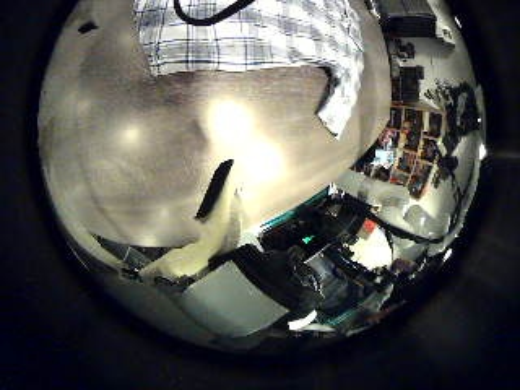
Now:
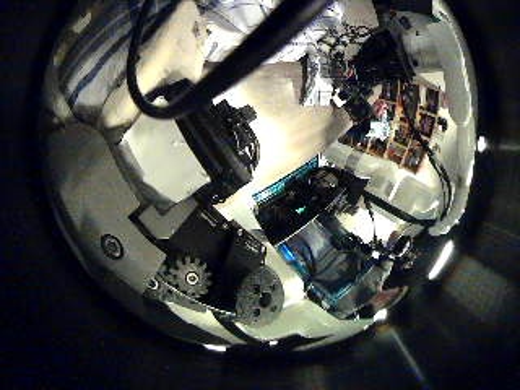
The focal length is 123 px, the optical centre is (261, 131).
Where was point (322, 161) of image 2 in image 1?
[332, 190]
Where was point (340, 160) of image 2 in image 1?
[352, 187]
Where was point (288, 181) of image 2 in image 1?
[297, 209]
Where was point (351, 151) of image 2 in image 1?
[364, 178]
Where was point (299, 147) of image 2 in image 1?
[320, 171]
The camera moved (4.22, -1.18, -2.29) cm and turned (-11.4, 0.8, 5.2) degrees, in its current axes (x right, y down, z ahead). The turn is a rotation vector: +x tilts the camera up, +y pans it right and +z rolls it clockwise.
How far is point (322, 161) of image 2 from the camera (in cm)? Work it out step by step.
In image 1: (332, 190)
Lens distortion: too large to triangulate
Estimated depth ≈ 51.7 cm
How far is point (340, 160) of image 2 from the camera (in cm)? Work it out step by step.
In image 1: (352, 187)
Lens distortion: too large to triangulate
Estimated depth ≈ 42.4 cm
